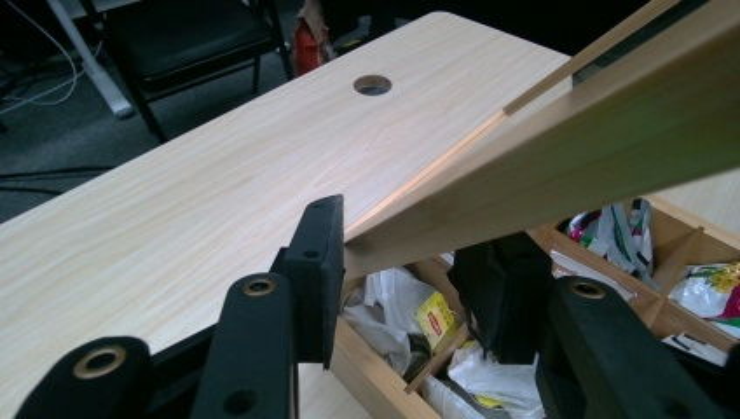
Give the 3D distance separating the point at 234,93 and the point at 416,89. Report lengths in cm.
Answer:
128.1
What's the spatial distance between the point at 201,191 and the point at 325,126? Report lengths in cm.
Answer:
15.2
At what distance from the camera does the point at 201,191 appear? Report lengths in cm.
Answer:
37.1
